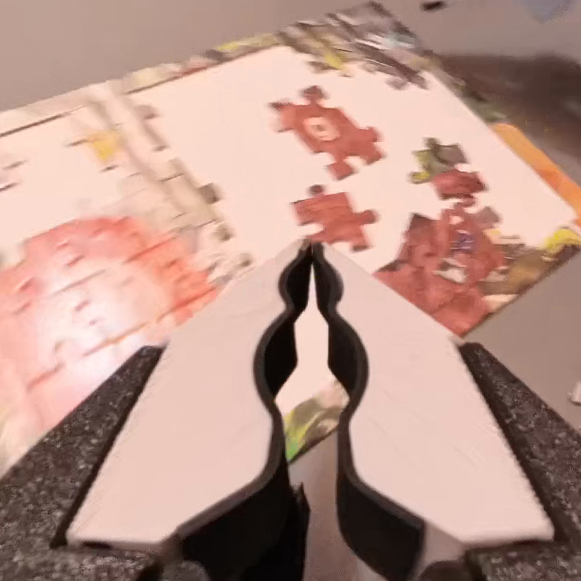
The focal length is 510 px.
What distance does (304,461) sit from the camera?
0.634ft

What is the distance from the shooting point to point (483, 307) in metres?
0.23

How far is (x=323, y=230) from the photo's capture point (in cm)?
24.7

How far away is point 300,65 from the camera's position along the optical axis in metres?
0.30

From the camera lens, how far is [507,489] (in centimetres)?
6.7

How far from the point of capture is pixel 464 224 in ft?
0.84

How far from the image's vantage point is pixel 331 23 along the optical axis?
32.7 centimetres

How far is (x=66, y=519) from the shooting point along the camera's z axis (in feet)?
0.22
